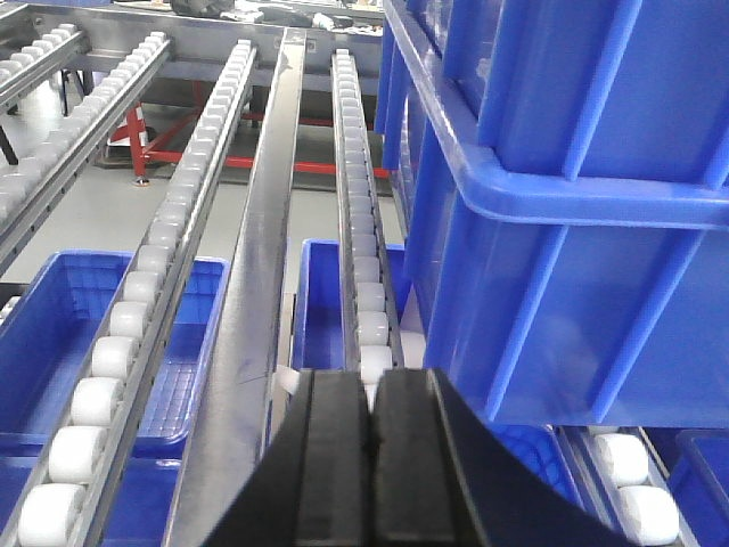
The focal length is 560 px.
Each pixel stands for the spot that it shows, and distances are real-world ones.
From pixel (481, 16), how far is pixel (112, 455)? Tell me briefly.
Answer: I'd say 31.8 cm.
Judging by depth only, is pixel (475, 401) nearer to the viewer than pixel (306, 452)?
Answer: no
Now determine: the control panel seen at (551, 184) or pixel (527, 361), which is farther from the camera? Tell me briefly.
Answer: No control panel in view, so I can't say.
Depth reading at the blue bin seen at (570, 171)? Tell me briefly.
Answer: Depth: 24.7 cm.
